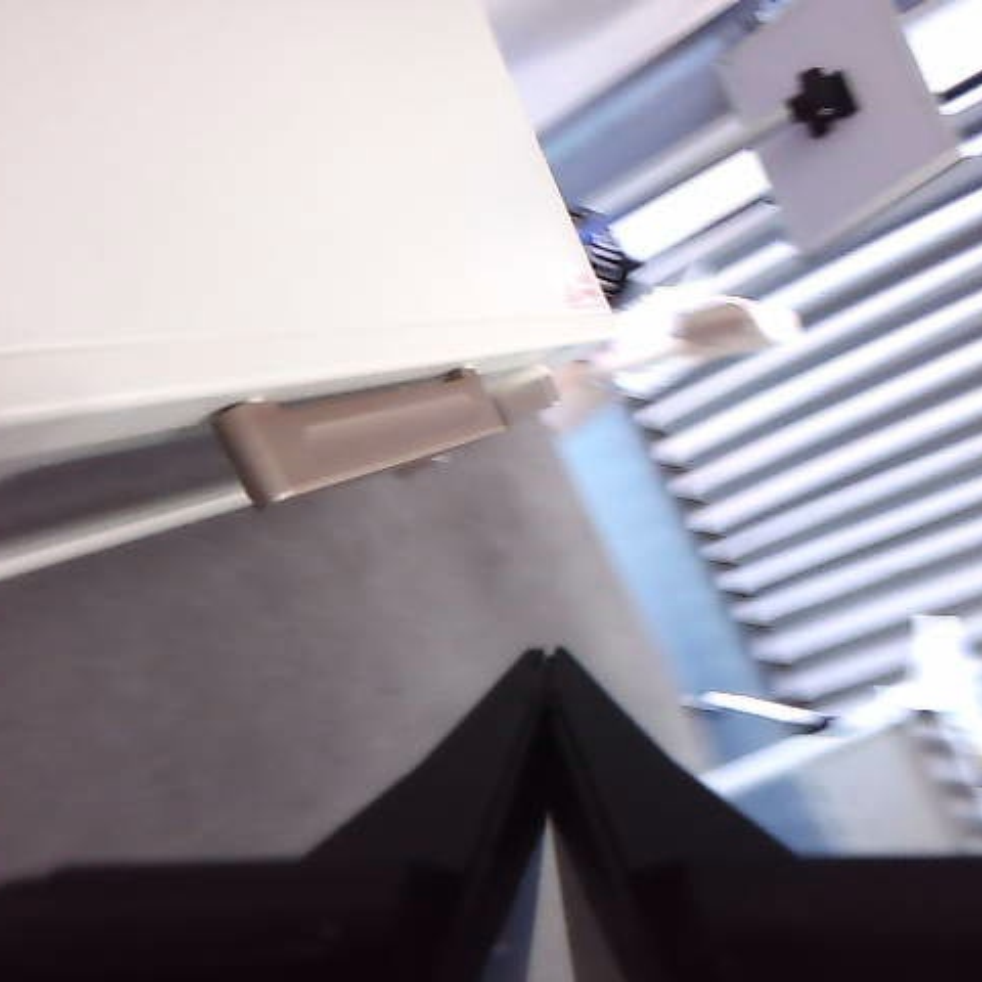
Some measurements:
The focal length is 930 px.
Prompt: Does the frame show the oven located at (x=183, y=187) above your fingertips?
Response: yes

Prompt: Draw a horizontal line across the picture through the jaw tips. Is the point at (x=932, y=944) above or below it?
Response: below

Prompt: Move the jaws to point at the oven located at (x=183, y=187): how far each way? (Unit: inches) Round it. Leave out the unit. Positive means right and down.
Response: -4, -2

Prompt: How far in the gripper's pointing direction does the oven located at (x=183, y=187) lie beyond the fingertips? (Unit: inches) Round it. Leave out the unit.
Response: 5

